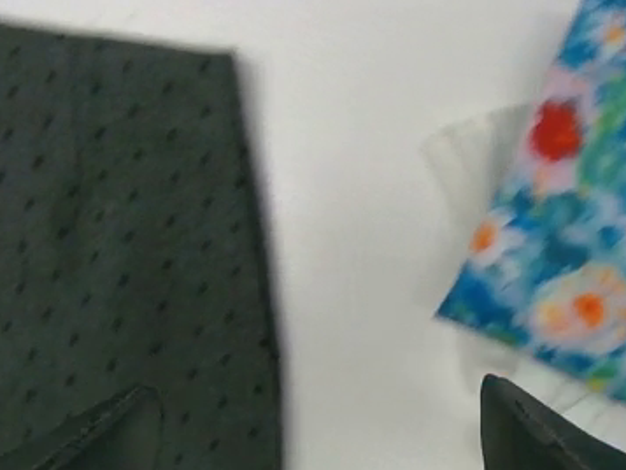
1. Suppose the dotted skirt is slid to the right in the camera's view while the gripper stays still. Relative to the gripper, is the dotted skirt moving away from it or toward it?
Toward it
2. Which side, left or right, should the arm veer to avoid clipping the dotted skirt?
Right
